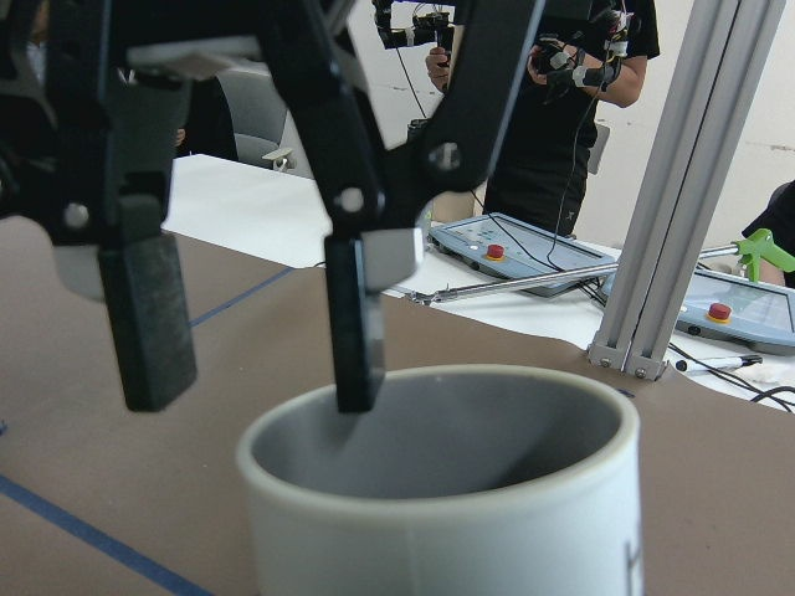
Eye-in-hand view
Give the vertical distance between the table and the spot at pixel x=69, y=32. Roughly 28.5 centimetres.
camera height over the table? Roughly 29.3 centimetres.
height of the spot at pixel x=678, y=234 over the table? Roughly 15.1 centimetres.
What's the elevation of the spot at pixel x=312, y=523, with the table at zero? Roughly 21.5 centimetres.
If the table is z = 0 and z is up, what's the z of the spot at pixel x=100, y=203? Roughly 25.1 centimetres.
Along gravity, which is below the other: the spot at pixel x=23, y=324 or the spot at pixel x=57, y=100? The spot at pixel x=23, y=324.
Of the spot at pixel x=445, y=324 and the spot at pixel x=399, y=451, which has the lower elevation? The spot at pixel x=445, y=324.
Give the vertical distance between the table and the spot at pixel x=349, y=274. Roughly 24.2 centimetres.
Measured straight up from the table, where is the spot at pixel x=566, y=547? Roughly 21.5 centimetres.
